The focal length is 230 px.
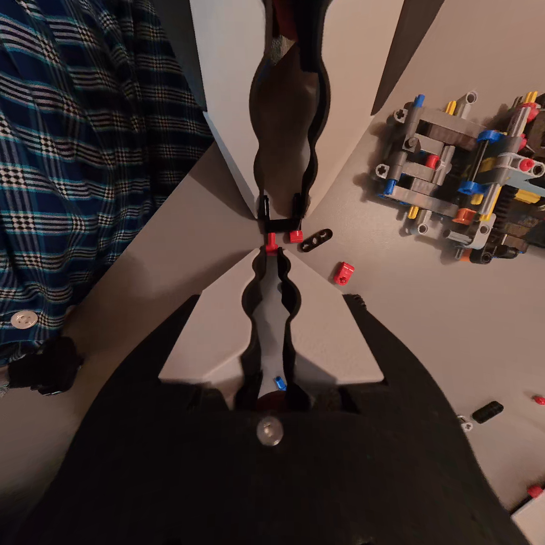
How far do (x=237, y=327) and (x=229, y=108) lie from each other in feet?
0.29

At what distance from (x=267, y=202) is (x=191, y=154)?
96 mm

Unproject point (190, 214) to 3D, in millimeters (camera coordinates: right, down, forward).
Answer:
(-54, -38, 151)

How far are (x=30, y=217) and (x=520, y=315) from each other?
0.31 m

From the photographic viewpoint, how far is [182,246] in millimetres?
154

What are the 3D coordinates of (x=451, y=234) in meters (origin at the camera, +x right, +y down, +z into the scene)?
(0.111, -0.024, 0.142)

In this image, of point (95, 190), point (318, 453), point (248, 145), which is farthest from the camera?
point (95, 190)

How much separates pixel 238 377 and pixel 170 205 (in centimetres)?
12.4

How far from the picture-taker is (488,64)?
0.14 metres

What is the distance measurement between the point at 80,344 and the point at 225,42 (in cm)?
19.4

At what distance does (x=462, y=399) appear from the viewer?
0.593 feet

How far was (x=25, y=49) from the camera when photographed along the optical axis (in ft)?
0.31

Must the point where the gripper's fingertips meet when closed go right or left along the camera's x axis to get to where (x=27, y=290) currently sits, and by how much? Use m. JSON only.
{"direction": "left", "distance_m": 0.132}

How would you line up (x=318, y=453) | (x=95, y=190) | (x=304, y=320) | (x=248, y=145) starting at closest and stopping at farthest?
(x=318, y=453) < (x=304, y=320) < (x=248, y=145) < (x=95, y=190)

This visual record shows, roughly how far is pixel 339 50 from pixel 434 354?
196mm

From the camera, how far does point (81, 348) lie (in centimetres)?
16.1

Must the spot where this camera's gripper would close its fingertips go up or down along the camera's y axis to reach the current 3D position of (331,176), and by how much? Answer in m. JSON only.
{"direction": "up", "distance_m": 0.036}

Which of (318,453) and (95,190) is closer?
(318,453)

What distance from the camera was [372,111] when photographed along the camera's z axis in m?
0.10

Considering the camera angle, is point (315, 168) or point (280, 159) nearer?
point (315, 168)

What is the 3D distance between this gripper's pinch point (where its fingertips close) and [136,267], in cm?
9.3

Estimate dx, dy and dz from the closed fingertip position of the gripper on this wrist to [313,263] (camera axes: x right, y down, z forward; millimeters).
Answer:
(28, 9, 8)

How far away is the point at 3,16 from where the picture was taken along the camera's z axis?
0.09 metres

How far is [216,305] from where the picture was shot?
0.09 metres

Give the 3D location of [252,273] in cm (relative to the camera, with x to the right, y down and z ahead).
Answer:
(-1.0, 0.0, 10.7)

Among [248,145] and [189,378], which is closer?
[189,378]

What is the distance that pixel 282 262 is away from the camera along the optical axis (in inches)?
4.80
